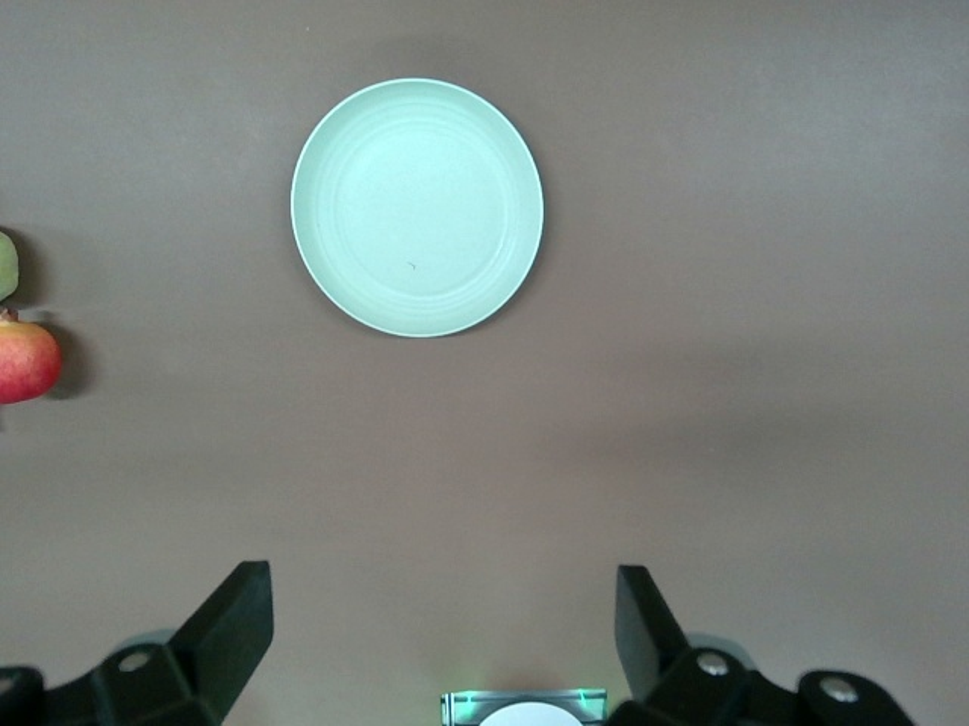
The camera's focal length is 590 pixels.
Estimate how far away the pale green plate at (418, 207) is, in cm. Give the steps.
Actual size ≈ 22.6 cm
Edges: (417, 79), (417, 336)
Apparent size = 336 - 79 = 257 px
Depth = focal length * actual size / apparent size = 590 * 22.6 / 257 = 51.9 cm
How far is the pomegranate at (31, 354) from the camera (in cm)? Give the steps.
Actual size ≈ 7.0 cm
Edges: (31, 322), (31, 398)
Apparent size = 398 - 322 = 76 px
Depth = focal length * actual size / apparent size = 590 * 7.0 / 76 = 54.3 cm
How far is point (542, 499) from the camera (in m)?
0.616
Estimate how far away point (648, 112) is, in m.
0.529
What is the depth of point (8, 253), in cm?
53.3
